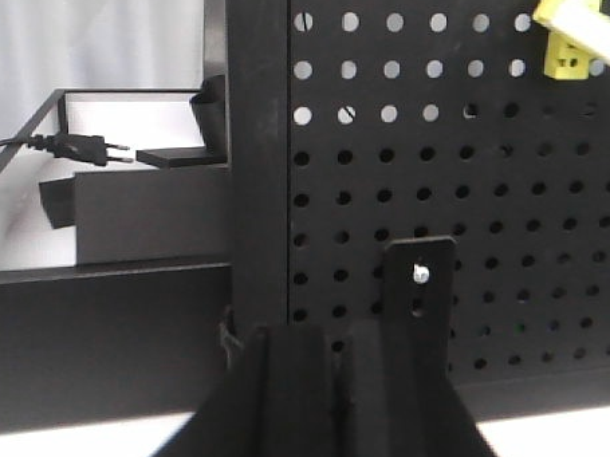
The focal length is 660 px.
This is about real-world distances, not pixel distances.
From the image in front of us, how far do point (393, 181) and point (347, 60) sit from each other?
4.9cm

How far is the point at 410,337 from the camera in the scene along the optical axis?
0.105 meters

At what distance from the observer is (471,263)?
0.874 feet

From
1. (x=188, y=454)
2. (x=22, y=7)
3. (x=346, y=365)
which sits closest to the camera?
(x=188, y=454)

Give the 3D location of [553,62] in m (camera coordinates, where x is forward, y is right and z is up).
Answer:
(0.233, 0.089, 0.060)

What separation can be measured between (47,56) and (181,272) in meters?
0.736

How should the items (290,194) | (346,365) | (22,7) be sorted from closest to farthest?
(346,365) < (290,194) < (22,7)

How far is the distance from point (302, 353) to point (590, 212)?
20.3cm

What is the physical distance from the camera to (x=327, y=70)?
22.5cm

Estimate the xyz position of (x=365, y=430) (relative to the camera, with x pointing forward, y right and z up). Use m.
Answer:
(0.082, 0.007, -0.025)

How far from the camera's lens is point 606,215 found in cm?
26.8

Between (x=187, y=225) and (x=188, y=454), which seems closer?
(x=188, y=454)

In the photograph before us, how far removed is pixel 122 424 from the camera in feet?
0.987

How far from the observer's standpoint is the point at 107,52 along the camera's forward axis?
0.915 meters

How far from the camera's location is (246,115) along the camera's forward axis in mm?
225

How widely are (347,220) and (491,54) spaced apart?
0.080 meters

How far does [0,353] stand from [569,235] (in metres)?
0.237

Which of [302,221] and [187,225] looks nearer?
[302,221]

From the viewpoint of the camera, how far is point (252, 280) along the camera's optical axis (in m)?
0.251

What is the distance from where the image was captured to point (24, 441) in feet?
0.957

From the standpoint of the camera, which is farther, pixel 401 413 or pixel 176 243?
pixel 176 243

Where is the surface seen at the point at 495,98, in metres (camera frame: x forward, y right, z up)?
(0.240, 0.070, 0.048)

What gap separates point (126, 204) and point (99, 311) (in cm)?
4.6
